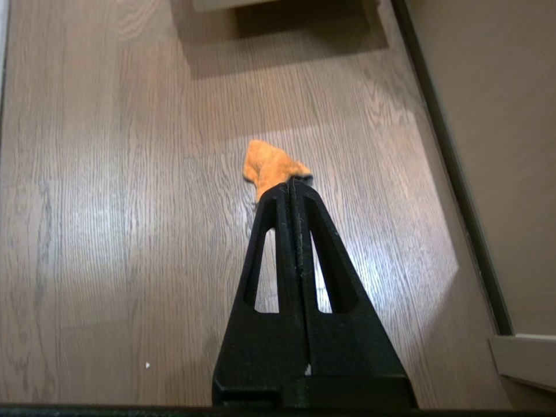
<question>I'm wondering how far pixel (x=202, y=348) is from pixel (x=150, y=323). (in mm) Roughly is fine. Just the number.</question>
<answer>104</answer>
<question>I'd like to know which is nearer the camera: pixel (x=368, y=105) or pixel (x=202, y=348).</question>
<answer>pixel (x=202, y=348)</answer>
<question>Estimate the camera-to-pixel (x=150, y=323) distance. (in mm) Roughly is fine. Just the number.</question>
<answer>642</answer>
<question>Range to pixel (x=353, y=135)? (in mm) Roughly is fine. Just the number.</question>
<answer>747</answer>
